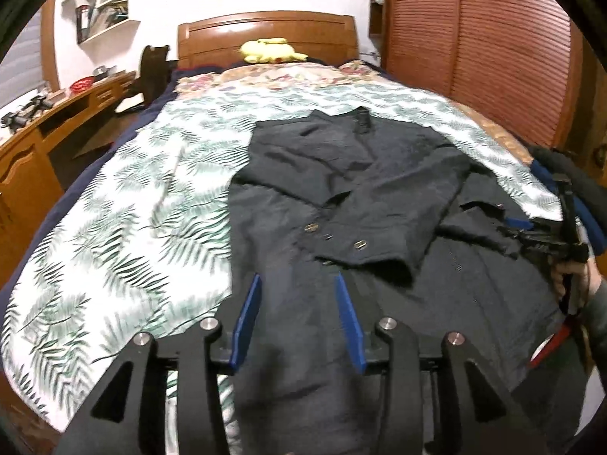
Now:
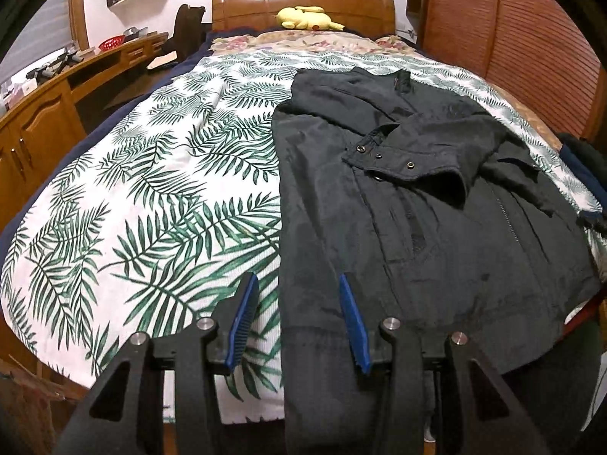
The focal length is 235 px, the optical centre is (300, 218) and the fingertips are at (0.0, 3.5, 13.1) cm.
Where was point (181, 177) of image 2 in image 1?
[147, 266]
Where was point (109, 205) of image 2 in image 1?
[87, 294]
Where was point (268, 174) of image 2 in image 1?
[223, 262]
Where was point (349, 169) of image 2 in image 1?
[299, 254]
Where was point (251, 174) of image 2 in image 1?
[208, 262]
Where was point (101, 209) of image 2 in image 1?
[81, 297]
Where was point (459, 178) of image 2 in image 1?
[404, 264]
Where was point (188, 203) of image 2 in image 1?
[155, 299]
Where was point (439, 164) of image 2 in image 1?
[386, 248]
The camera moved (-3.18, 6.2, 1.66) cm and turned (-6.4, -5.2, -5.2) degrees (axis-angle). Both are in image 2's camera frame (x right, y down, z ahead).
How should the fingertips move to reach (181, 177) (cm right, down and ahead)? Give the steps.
Same point in image 1: (147, 266)
Lens distortion: too large to triangulate
Depth ≈ 23.9 cm
Right of the camera ≈ -13.5 cm
Down from the camera ≈ -4.7 cm
From the fingertips = (right, down, depth) − fingertips = (-13.5, -4.7, 23.9) − (0.0, 3.5, 13.1) = (-13.5, -8.2, 10.8) cm
Between the fingers? no
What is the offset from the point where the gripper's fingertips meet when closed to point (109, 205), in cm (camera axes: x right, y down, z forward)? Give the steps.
Same point in image 1: (87, 294)
Lens distortion: too large to triangulate
Depth ≈ 19.9 cm
Right of the camera ≈ -21.6 cm
Down from the camera ≈ -1.5 cm
From the fingertips = (right, down, depth) − fingertips = (-21.6, -1.5, 19.9) − (0.0, 3.5, 13.1) = (-21.6, -5.0, 6.8) cm
Between the fingers? no
